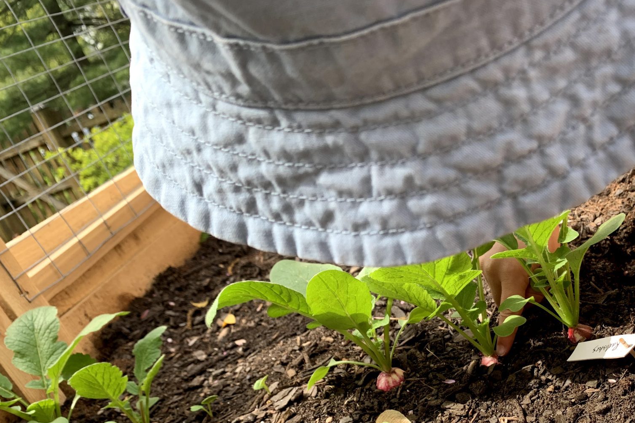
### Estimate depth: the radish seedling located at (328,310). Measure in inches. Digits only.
28.1

